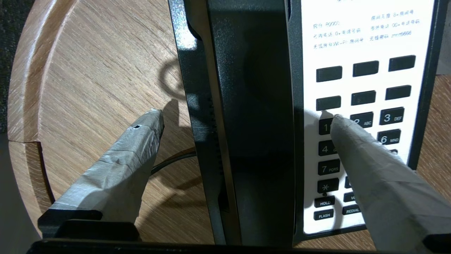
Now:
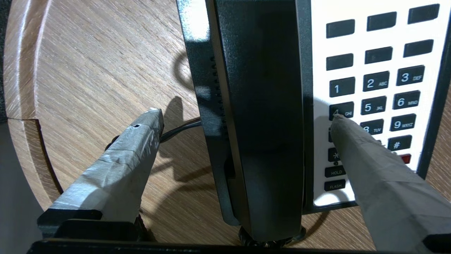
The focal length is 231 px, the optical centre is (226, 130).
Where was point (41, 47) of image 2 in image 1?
[49, 71]
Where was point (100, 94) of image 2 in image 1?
[106, 118]
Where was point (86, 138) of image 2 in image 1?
[89, 161]
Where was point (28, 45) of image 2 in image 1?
[35, 69]
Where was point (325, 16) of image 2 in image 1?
[331, 61]
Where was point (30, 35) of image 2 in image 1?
[38, 60]
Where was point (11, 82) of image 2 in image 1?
[16, 105]
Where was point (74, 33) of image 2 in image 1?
[83, 59]
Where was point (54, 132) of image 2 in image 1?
[56, 155]
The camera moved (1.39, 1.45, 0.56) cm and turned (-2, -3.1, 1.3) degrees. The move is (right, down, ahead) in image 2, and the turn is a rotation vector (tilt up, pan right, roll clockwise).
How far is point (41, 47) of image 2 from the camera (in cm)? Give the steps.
In image 1: (49, 71)
Lens distortion: small
Corrected for the turn = (49, 71) rotated by (2, 3.1, -1.3) degrees = (65, 69)
Shift in x = 65 - 41 = 24 px
Pixels from centre = 65 - 226 = -161 px
Depth = (focal length * move right - pixels from centre * move ahead) / shift = (231 * 1.39 - (-161) * 0.56) / 24 = (321.09 - (-90.16)) / 24 = 411.25 / 24 = 17.1 cm
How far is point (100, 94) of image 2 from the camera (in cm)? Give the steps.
In image 1: (106, 118)
Lens distortion: small
Corrected for the turn = (106, 118) rotated by (2, 3.1, -1.3) degrees = (121, 113)
Shift in x = 121 - 100 = 21 px
Pixels from centre = 121 - 226 = -105 px
Depth = (focal length * move right - pixels from centre * move ahead) / shift = (231 * 1.39 - (-105) * 0.56) / 21 = (321.09 - (-58.8)) / 21 = 379.89 / 21 = 18.1 cm
